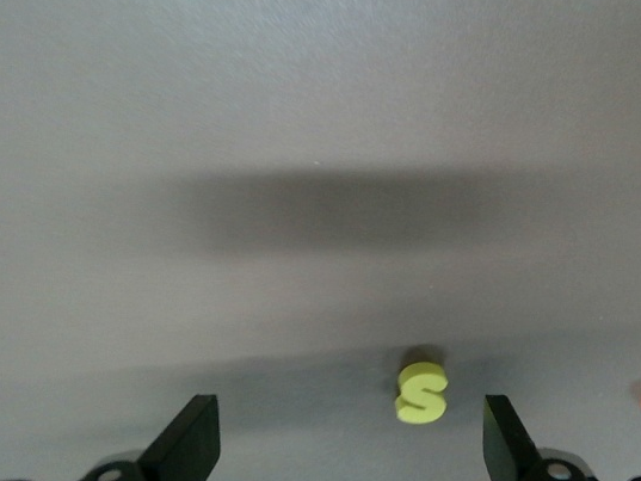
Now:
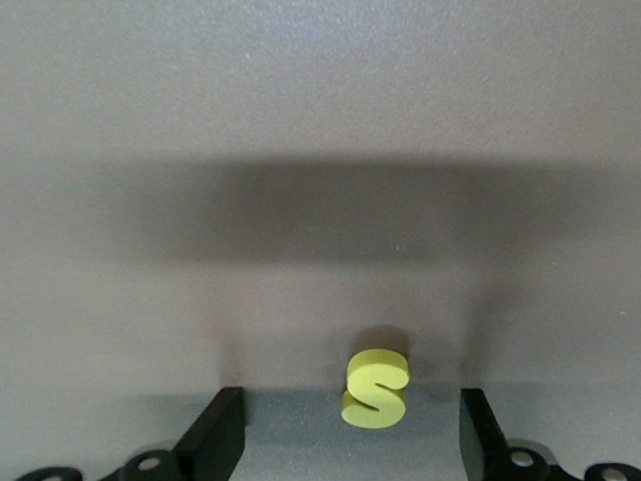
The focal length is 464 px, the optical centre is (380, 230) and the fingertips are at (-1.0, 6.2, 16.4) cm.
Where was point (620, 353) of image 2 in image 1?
[602, 348]
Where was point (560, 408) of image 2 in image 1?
[560, 394]
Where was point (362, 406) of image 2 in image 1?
[412, 406]
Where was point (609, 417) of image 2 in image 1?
[598, 397]
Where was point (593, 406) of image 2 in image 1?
[585, 389]
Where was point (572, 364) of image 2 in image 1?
[566, 359]
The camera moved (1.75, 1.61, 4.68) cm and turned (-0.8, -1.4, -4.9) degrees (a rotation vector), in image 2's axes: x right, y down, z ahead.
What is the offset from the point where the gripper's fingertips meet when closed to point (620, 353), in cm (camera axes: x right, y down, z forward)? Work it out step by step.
In image 1: (602, 348)
Lens distortion: small
Corrected for the turn = (602, 348) rotated by (0.8, 1.4, 4.9) degrees = (604, 362)
Disparity in x = 604 - 620 = -16 px
Pixels from centre = 604 - 380 = 224 px
Depth = (focal length * move right - pixels from centre * move ahead) / disparity = (464 * 1.75 - 224 * 4.68) / (-16) = (812 - 1048.32) / (-16) = -236.32 / (-16) = 14.8 cm
Right of the camera = (x - centre x) * depth / focal length = (620 - 380) * 14.8 / 464 = 7.7 cm
Down from the camera = (y - centre y) * depth / focal length = (353 - 230) * 14.8 / 464 = 3.9 cm
Offset = (right, down, depth) - fingertips = (7.7, 3.9, 14.8) - (-1.0, 6.2, 16.4) = (8.7, -2.3, -1.6) cm
Would closing now pinch that exact spot? no
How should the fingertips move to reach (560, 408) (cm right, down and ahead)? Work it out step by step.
In image 1: (560, 394)
Lens distortion: small
Corrected for the turn = (560, 394) rotated by (0.8, 1.4, 4.9) degrees = (558, 404)
Disparity in y = 404 - 408 = -4 px, too small to triangulate
Depth ≈ 15.8 cm
Right of the camera = (x - centre x) * depth / focal length = (560 - 380) * 15.8 / 464 = 6.1 cm
Down from the camera = (y - centre y) * depth / focal length = (408 - 230) * 15.8 / 464 = 6.1 cm
Offset = (right, down, depth) - fingertips = (6.1, 6.1, 15.8) - (-1.0, 6.2, 16.4) = (7.1, -0.1, -0.6) cm
Would closing now pinch that exact spot? no
